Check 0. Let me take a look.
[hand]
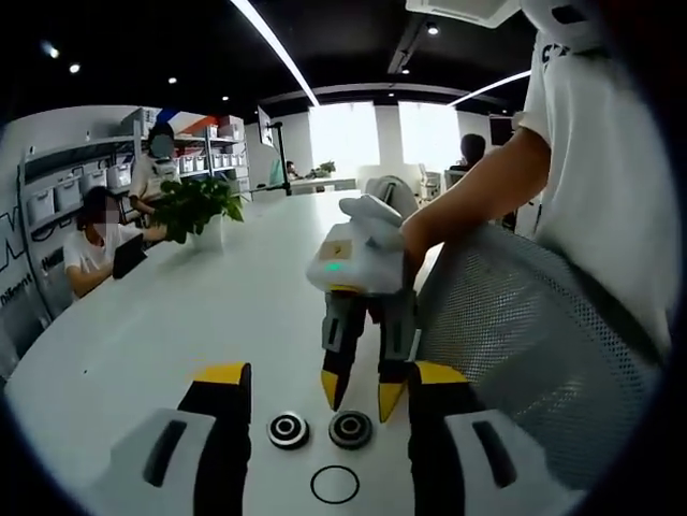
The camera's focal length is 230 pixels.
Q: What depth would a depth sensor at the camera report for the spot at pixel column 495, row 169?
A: 193 millimeters
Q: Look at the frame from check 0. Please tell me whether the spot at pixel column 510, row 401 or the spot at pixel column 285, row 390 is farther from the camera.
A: The spot at pixel column 285, row 390
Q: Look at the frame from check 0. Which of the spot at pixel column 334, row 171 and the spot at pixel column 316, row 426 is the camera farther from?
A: The spot at pixel column 334, row 171
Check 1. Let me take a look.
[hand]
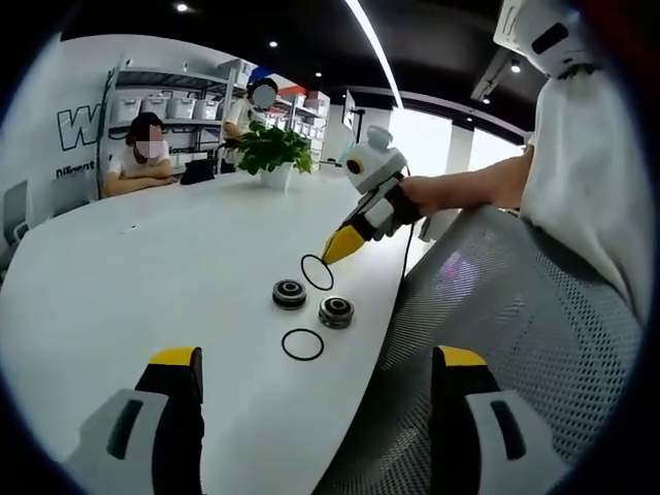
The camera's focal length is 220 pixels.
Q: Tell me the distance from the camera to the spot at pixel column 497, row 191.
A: 248 millimeters
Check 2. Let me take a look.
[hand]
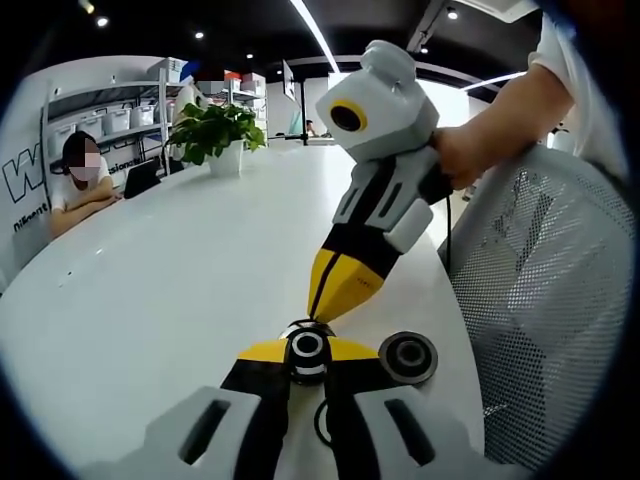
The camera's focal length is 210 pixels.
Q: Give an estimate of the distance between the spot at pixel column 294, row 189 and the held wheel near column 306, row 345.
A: 417 millimeters
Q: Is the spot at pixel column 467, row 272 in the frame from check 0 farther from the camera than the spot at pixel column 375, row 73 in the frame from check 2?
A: Yes
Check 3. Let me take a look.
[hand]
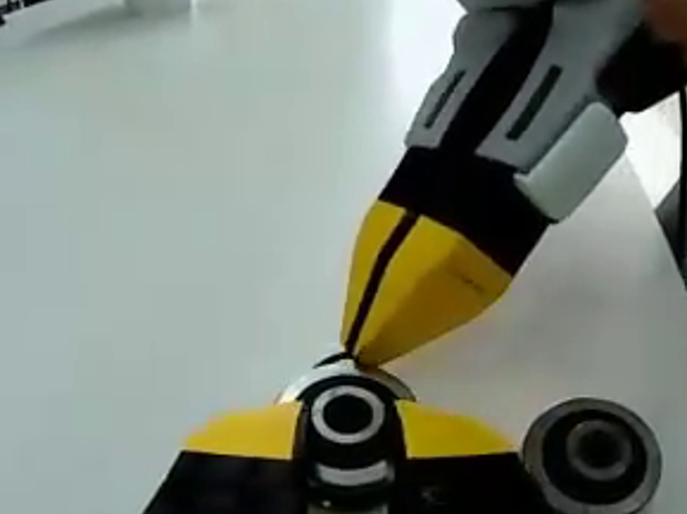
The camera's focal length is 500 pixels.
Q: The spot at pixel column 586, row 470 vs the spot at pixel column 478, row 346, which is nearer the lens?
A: The spot at pixel column 586, row 470
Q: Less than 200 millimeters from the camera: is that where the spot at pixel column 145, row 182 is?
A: No
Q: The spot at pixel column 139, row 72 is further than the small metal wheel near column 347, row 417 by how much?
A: 305 millimeters
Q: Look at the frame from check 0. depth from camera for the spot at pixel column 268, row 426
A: 178 millimeters
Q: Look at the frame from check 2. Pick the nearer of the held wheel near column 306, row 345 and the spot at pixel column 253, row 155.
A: The held wheel near column 306, row 345
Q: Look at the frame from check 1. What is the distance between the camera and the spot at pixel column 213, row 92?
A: 2194 millimeters
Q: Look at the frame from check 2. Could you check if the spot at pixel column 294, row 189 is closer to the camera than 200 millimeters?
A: No
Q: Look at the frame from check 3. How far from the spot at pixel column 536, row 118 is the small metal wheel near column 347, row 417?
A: 97 millimeters
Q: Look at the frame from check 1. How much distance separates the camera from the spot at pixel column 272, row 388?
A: 162 millimeters
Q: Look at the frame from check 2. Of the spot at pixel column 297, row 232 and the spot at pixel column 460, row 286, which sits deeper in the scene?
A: The spot at pixel column 297, row 232
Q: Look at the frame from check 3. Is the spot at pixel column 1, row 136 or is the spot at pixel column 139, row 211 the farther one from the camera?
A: The spot at pixel column 1, row 136
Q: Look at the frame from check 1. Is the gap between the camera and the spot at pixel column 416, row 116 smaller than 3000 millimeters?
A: No
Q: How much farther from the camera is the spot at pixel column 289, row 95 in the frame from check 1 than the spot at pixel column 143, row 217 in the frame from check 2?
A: 2798 millimeters
